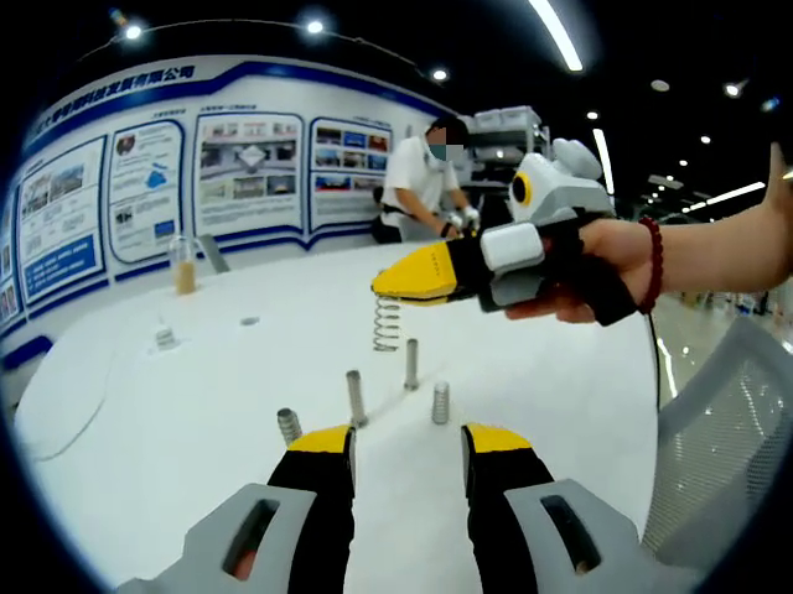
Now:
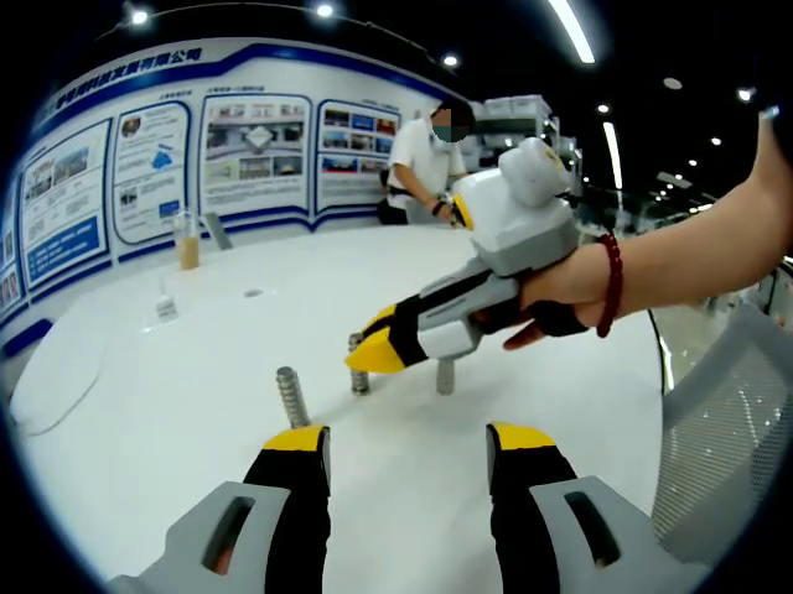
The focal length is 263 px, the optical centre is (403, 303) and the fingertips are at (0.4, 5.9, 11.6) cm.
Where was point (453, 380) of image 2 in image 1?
[448, 408]
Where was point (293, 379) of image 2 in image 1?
[292, 420]
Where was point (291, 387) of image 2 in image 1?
[291, 427]
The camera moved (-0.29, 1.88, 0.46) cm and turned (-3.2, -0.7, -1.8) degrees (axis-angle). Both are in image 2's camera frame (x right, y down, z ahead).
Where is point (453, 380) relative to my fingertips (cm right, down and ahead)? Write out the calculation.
In image 1: (448, 408)
Lens distortion: too large to triangulate
Depth by eye ≈ 23.4 cm
Right of the camera ≈ 4.6 cm
Down from the camera ≈ 7.2 cm
Offset = (right, down, depth) - fingertips = (4.6, 7.2, 23.4) - (0.4, 5.9, 11.6) = (4.2, 1.3, 11.8) cm
Between the fingers? no
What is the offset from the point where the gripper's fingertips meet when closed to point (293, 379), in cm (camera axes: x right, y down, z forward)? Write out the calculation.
In image 1: (292, 420)
Lens distortion: too large to triangulate
Depth by eye ≈ 16.0 cm
Right of the camera ≈ -7.4 cm
Down from the camera ≈ 5.1 cm
Offset = (right, down, depth) - fingertips = (-7.4, 5.1, 16.0) - (0.4, 5.9, 11.6) = (-7.8, -0.8, 4.4) cm
Between the fingers? no
